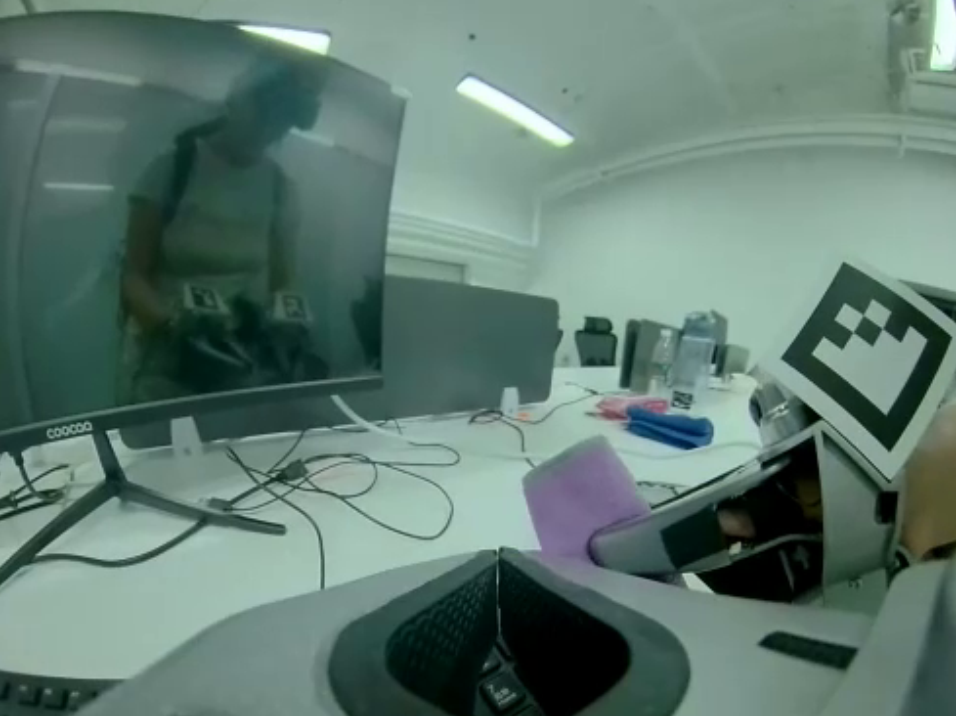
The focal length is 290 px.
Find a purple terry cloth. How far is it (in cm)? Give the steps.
Location: (585, 490)
Edges: (536, 529), (631, 473)
Span in pixels = sqrt((631 - 536)**2 + (529 - 473)**2) = 110 px
True span ~ 6.5 cm
Depth = focal length * true span / span in pixels = 290 * 6.5 / 110 = 17.1 cm
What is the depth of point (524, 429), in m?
0.535
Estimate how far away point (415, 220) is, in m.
2.751
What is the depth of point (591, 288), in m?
3.150
